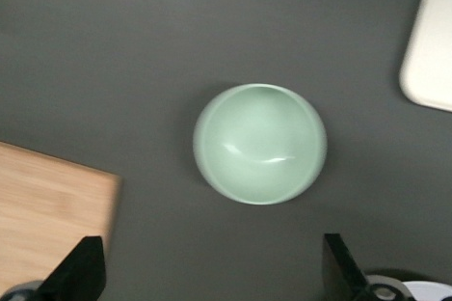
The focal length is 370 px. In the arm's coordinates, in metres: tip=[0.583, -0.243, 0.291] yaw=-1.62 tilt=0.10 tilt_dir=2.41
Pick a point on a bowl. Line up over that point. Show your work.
Bowl: at (259, 142)
Spot straight below the gripper: (244, 130)
Offset right in the picture ~ 0.019 m
Offset up in the picture ~ -0.014 m
Picture right, in the arm's axes = (cos(yaw), sin(yaw)) = (cos(-1.62), sin(-1.62)) = (-0.049, -0.999)
Picture up, in the arm's axes = (-sin(yaw), cos(yaw)) = (0.999, -0.049)
Move = offset right * picture right + offset up * picture up = 0.019 * (-0.049, -0.999) + (-0.014) * (0.999, -0.049) = (-0.015, -0.018) m
Goal = tip + move = (0.583, -0.243) + (-0.015, -0.018) = (0.568, -0.261) m
Length of the move = sqrt((-0.015)**2 + (-0.018)**2) = 0.023 m
Lined up to begin with (within 0.02 m)? 0.023 >= 0.02, so no
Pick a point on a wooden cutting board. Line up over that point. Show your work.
Wooden cutting board: at (9, 207)
Spot straight below the gripper: (244, 130)
Offset right in the picture ~ -0.306 m
Offset up in the picture ~ -0.100 m
Picture right, in the arm's axes = (cos(yaw), sin(yaw)) = (cos(-1.62), sin(-1.62)) = (-0.049, -0.999)
Picture up, in the arm's axes = (-sin(yaw), cos(yaw)) = (0.999, -0.049)
Move = offset right * picture right + offset up * picture up = -0.306 * (-0.049, -0.999) + (-0.100) * (0.999, -0.049) = (-0.085, 0.311) m
Goal = tip + move = (0.583, -0.243) + (-0.085, 0.311) = (0.498, 0.068) m
Length of the move = sqrt((-0.085)**2 + 0.311**2) = 0.322 m
Lined up to begin with (within 0.02 m)? 0.322 >= 0.02, so no
